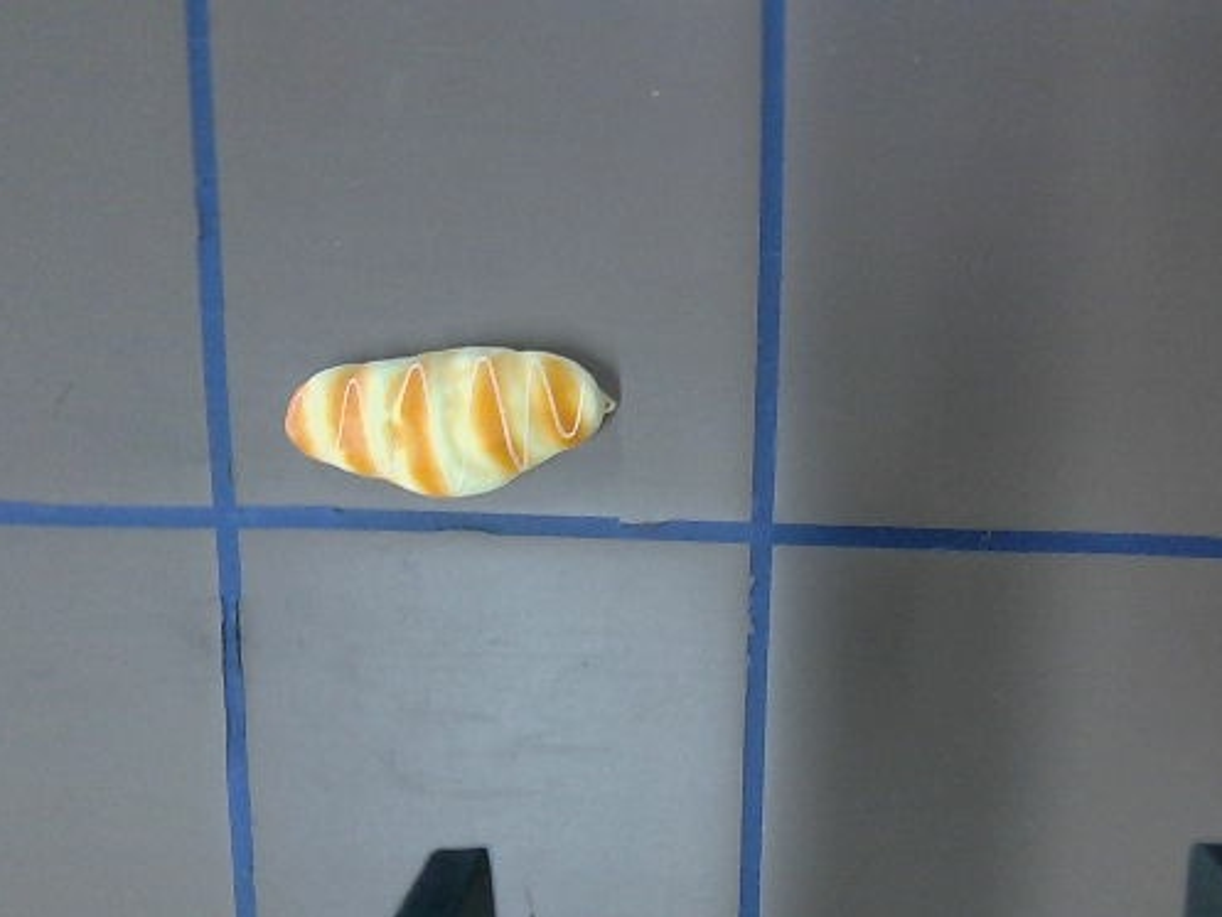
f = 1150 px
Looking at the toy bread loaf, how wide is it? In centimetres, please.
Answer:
5.8
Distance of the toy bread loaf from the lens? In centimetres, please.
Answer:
46.5
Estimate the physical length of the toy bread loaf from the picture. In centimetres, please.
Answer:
13.3
